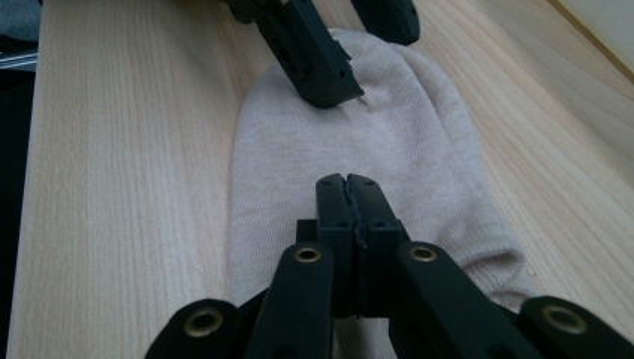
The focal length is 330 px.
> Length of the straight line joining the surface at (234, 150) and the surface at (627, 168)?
158 mm
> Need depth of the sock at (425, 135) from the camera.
116 mm
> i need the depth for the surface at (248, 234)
112 mm
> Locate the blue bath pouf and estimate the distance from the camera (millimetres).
not in the image
